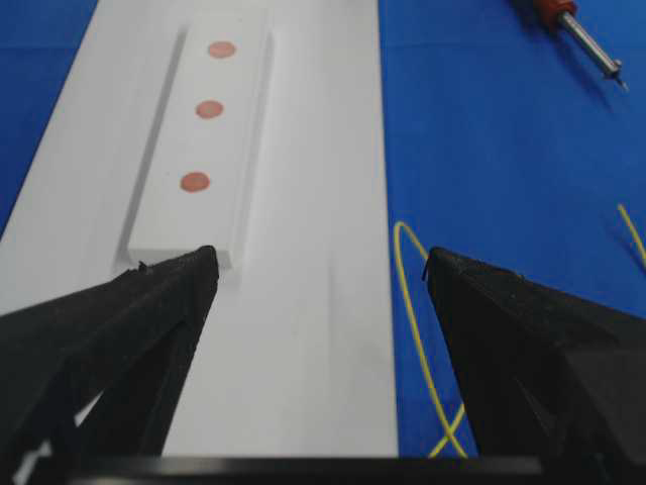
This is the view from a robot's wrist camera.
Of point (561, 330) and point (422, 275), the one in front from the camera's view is point (561, 330).
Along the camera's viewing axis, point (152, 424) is 12.2 centimetres out.
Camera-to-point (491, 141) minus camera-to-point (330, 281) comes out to 6.3 centimetres.
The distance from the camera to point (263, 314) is 34.1 centimetres.
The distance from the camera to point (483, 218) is 38.7 centimetres.
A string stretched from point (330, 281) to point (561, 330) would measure 26.6 centimetres.
